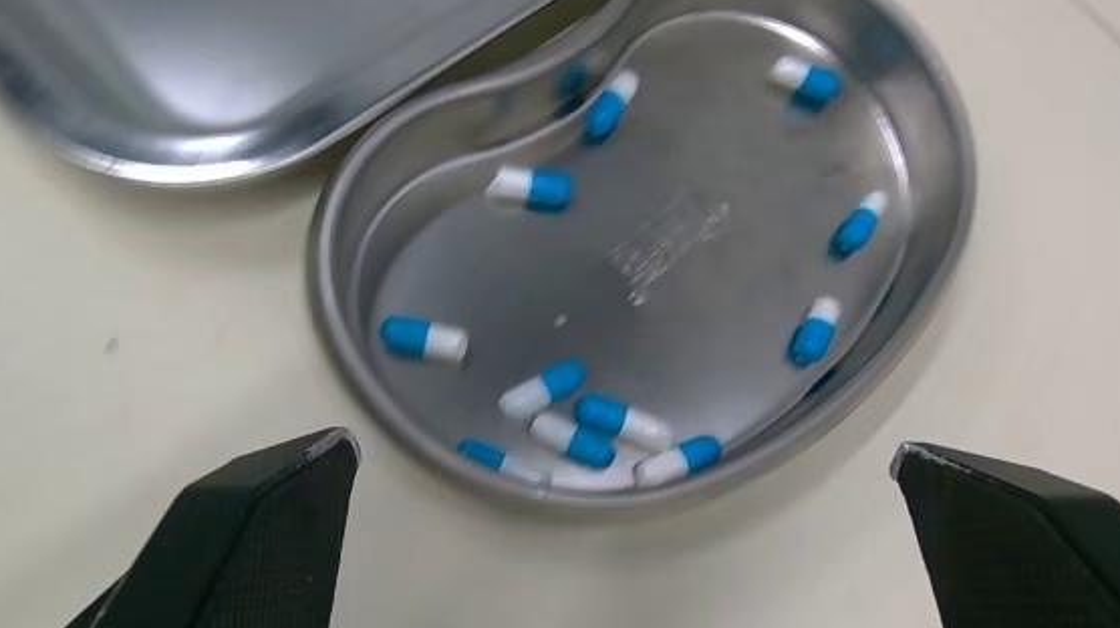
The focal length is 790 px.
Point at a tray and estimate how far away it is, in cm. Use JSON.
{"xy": [683, 266], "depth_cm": 20.7}
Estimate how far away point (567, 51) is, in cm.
18.7
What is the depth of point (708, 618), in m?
0.18
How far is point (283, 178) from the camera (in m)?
0.19
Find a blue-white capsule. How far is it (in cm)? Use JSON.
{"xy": [814, 337], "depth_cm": 20.1}
